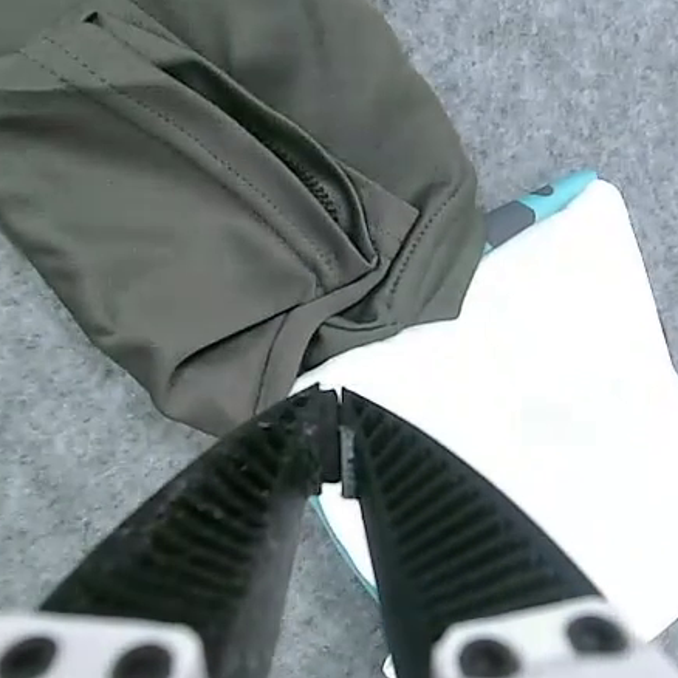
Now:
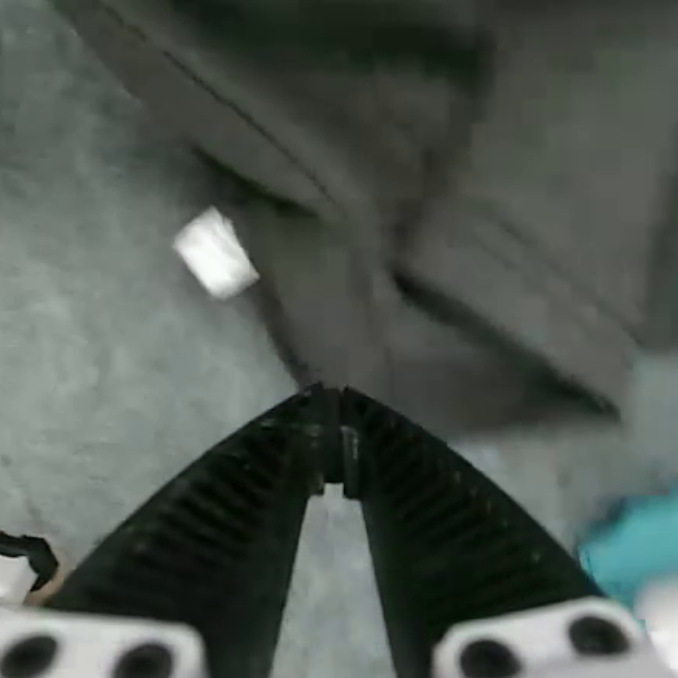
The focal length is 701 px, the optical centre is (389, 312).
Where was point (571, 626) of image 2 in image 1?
on the gripper
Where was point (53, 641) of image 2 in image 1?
on the gripper
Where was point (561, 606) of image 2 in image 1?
on the gripper
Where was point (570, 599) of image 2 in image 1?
on the gripper
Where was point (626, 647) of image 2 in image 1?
on the gripper
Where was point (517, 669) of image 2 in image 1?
on the gripper
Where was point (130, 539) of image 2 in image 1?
on the gripper
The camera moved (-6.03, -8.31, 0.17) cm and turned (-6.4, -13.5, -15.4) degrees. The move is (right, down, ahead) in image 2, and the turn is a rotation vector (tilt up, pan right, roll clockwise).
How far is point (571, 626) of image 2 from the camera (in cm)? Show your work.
Match in image 1: it moves with the camera, so can't triangulate
Estimated depth: about 7.9 cm
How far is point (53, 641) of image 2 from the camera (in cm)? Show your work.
Match in image 1: it moves with the camera, so can't triangulate
Estimated depth: about 7.3 cm
